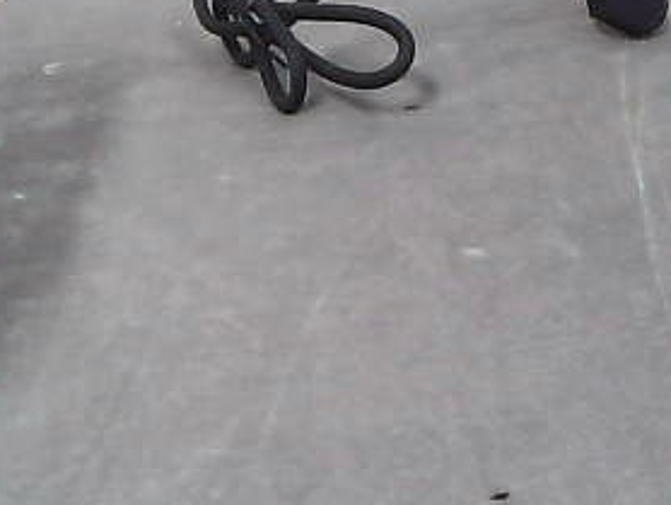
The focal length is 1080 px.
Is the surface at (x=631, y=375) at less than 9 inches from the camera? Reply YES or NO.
NO
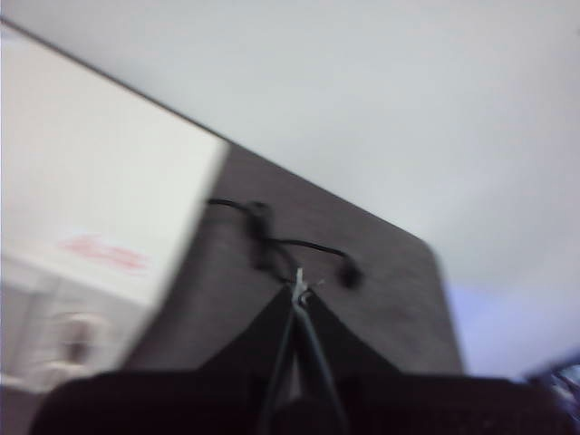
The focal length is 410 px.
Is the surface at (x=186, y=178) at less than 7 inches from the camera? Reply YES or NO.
NO
